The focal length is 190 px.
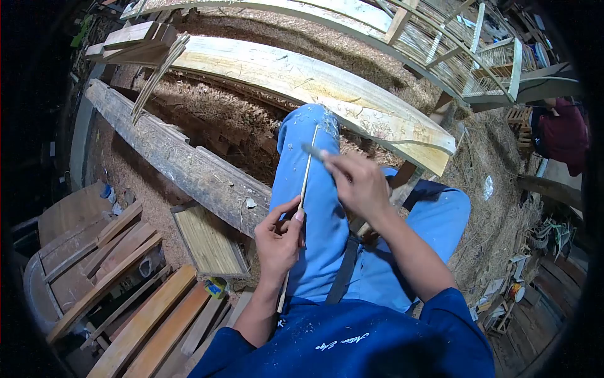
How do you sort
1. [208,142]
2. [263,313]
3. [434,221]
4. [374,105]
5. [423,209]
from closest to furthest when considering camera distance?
[263,313] → [374,105] → [434,221] → [423,209] → [208,142]

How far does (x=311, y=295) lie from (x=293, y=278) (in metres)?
0.06

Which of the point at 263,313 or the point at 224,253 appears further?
the point at 224,253

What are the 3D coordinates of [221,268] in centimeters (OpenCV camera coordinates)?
(-40.0, 37.5, 84.0)

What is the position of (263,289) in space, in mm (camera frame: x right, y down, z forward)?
(-67, 165, 293)

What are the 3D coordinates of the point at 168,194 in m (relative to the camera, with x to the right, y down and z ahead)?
(-0.993, 0.019, 1.183)

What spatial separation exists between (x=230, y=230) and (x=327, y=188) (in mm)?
582

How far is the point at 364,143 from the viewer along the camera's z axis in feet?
2.73

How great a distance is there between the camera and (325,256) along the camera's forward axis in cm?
34.8

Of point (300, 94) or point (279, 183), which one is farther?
point (300, 94)

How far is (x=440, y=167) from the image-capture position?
15.37 inches

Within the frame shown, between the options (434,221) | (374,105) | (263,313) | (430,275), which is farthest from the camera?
(434,221)

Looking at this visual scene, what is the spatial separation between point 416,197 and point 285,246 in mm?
465

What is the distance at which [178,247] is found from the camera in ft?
3.87

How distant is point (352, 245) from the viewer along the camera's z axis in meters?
0.38

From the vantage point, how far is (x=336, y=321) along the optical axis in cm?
24.7

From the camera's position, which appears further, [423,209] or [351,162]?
[423,209]

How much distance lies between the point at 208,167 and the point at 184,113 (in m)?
0.66

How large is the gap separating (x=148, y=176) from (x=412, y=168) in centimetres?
170.1

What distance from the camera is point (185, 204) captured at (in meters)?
0.79

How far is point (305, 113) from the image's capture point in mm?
347

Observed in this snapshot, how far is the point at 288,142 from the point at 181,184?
392mm

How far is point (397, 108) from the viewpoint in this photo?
0.38 m
